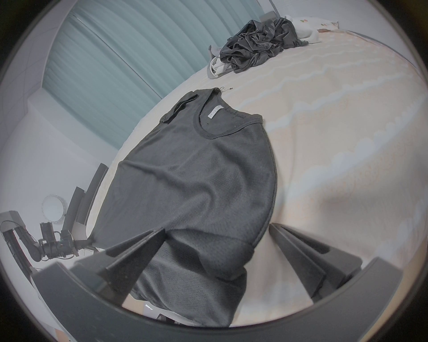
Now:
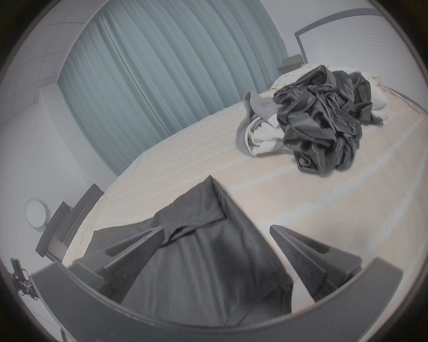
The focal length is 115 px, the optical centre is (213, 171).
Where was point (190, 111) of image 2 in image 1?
[178, 74]
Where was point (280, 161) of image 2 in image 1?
[228, 74]
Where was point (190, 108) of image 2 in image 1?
[178, 71]
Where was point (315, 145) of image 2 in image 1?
[233, 56]
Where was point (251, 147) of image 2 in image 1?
[214, 72]
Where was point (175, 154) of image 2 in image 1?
[171, 100]
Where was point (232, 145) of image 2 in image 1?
[207, 79]
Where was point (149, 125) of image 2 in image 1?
[142, 95]
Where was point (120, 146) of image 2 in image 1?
[117, 121]
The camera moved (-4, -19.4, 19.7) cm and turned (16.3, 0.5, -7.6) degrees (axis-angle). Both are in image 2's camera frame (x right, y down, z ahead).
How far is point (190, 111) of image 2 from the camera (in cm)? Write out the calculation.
Same point in image 1: (178, 74)
Lens distortion: too large to triangulate
Estimated depth ≈ 126.9 cm
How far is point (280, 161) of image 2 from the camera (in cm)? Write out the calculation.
Same point in image 1: (228, 74)
Lens distortion: too large to triangulate
Estimated depth ≈ 19.2 cm
